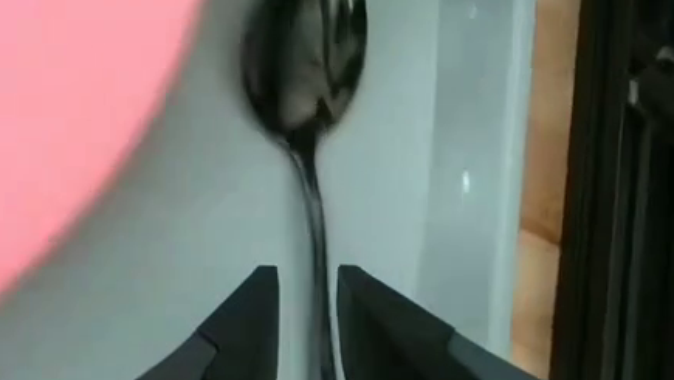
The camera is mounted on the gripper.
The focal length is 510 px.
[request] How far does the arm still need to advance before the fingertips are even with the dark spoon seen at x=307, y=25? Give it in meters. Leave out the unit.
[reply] 0.046
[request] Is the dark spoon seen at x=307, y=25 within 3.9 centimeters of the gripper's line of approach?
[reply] No
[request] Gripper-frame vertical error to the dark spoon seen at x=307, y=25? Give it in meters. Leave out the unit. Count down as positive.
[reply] -0.051
